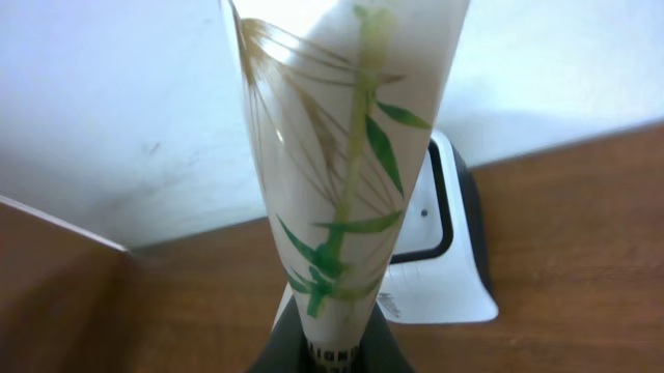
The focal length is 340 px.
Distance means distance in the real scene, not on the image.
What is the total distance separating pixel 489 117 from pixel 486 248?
101 millimetres

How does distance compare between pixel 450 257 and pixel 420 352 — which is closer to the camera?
pixel 450 257

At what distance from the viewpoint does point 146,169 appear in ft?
1.516

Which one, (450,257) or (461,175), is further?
(461,175)

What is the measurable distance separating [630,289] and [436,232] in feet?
0.357

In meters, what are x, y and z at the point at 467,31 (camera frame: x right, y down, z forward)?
(0.088, -0.098, 0.213)

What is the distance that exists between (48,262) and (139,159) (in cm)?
49.8

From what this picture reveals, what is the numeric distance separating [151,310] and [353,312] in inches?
23.71

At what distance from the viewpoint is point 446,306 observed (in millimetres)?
227

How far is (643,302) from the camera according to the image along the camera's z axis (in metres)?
0.182

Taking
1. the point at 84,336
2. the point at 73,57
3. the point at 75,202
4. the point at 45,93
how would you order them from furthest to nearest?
1. the point at 84,336
2. the point at 75,202
3. the point at 45,93
4. the point at 73,57

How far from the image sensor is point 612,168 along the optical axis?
0.226m

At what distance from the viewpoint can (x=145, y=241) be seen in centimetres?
72.8

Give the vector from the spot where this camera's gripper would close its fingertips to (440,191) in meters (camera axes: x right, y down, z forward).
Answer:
(0.073, -0.031, 0.125)

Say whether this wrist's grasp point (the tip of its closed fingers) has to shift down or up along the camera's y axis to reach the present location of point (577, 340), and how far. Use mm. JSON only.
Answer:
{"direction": "down", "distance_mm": 54}

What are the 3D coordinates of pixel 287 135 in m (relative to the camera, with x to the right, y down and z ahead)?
(-0.008, -0.009, 0.062)

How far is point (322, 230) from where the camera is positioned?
6.4cm

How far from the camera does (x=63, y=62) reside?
0.321 meters

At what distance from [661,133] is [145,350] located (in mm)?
634

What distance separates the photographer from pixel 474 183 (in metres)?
0.284

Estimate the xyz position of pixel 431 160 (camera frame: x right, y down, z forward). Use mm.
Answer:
(70, -18, 231)

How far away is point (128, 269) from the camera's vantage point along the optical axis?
28.91 inches

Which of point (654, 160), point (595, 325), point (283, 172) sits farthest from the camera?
point (654, 160)

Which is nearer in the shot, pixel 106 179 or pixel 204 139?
pixel 204 139

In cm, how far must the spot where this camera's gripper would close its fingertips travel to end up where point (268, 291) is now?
31.5

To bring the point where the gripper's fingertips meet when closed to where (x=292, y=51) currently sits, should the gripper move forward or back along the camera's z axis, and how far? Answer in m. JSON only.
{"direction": "back", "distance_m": 0.036}

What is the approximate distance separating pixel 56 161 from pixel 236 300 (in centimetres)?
35.6
